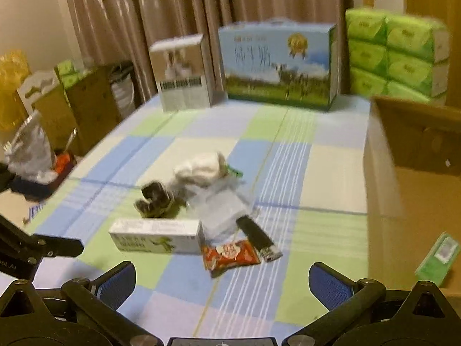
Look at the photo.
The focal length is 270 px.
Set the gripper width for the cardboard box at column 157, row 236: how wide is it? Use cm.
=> It measures about 4.6 cm.
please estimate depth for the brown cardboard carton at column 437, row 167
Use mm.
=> 370 mm.
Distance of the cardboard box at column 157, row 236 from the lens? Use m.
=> 0.336 m or so.
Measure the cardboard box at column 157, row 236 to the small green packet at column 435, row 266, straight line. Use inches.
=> It comes to 12.9 in.
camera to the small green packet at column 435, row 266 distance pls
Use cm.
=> That's 20.4 cm.
